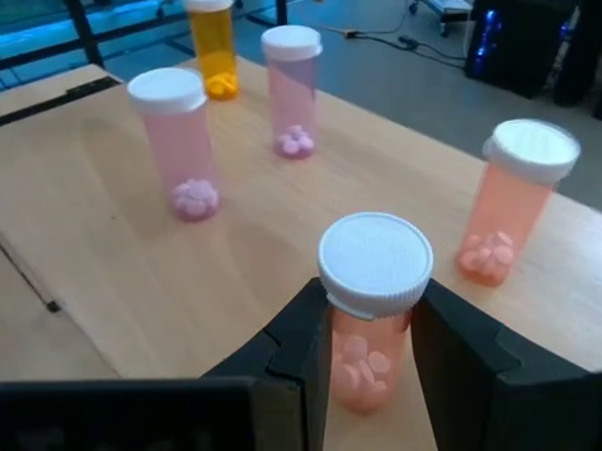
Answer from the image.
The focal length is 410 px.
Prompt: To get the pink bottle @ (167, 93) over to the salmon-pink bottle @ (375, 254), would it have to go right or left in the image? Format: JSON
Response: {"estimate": "right"}

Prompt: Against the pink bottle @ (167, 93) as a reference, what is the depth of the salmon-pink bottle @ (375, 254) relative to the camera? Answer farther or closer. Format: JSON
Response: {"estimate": "closer"}

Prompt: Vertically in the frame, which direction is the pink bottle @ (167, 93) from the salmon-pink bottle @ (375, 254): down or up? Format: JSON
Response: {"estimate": "up"}

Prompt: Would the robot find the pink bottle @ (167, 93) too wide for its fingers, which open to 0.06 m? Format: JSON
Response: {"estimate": false}

